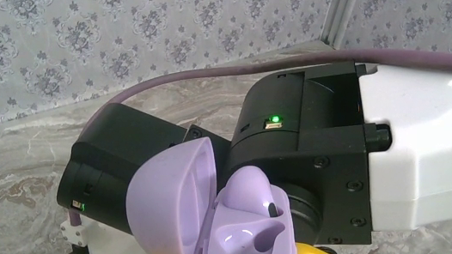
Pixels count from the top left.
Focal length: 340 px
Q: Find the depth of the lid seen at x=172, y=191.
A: Around 2.6 inches.
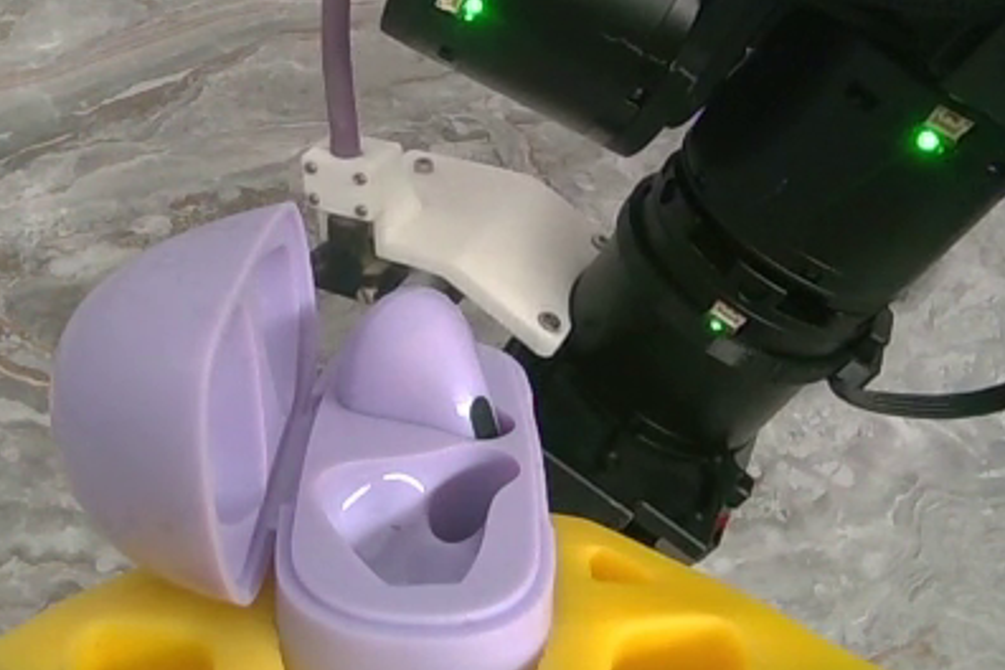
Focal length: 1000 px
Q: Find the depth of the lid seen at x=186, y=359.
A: Around 2.8 inches.
